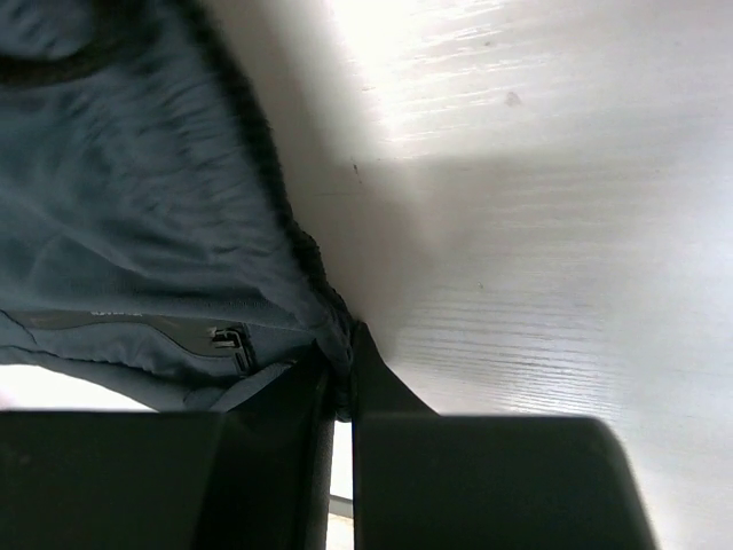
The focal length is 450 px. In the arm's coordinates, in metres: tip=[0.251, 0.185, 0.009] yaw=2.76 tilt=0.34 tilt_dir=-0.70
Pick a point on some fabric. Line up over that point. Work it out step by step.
Fabric: pixel (143, 203)
Spot straight below the gripper: (349, 332)
Error right in the picture: about -0.055 m
Error up in the picture: about 0.046 m
Picture right, in the arm's axes = (cos(yaw), sin(yaw)) = (cos(2.76), sin(2.76)) = (-0.928, 0.372)
Picture up, in the arm's axes = (-sin(yaw), cos(yaw)) = (-0.372, -0.928)
Move = error right * picture right + error up * picture up = -0.055 * (-0.928, 0.372) + 0.046 * (-0.372, -0.928) = (0.034, -0.063) m
New position = tip + move = (0.251, 0.185) + (0.034, -0.063) = (0.285, 0.122) m
Length of the move = sqrt(0.034^2 + (-0.063)^2) = 0.072 m
Lined up already (within 0.02 m)? 0.072 >= 0.02, so no
